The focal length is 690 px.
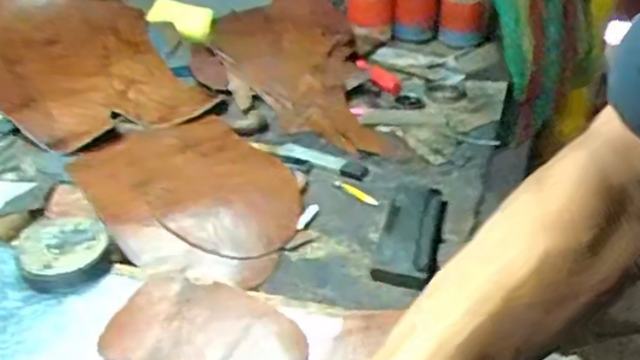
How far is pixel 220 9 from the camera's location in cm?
116.8

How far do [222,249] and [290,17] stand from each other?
1.801ft

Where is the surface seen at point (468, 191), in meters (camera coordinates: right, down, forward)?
(0.163, 0.013, 0.743)

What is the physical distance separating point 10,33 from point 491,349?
0.944 meters

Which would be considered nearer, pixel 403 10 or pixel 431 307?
pixel 431 307

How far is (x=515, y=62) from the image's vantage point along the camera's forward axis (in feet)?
3.372

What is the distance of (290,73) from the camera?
95.5 centimetres

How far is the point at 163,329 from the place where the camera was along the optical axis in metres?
0.542

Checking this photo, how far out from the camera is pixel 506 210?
0.369m

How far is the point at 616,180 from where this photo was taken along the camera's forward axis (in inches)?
13.33

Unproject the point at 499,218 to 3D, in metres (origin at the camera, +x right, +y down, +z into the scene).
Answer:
(0.097, 0.021, 0.369)

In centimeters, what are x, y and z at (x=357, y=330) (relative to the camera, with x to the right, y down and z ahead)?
(2.8, 11.3, 51.4)

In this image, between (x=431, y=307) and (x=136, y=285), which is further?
(x=136, y=285)

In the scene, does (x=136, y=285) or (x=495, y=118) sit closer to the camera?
(x=136, y=285)

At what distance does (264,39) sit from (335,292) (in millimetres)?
545

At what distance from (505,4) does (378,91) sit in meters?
0.236

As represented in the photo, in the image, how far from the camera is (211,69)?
979mm

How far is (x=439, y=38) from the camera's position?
1.116 meters

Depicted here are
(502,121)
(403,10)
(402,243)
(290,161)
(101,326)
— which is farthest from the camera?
(403,10)

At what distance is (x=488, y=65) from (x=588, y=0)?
232 mm

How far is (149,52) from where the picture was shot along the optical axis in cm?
102.0

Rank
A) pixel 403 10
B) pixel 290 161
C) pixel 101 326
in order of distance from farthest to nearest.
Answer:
pixel 403 10, pixel 290 161, pixel 101 326

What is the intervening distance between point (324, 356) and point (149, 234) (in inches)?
9.43
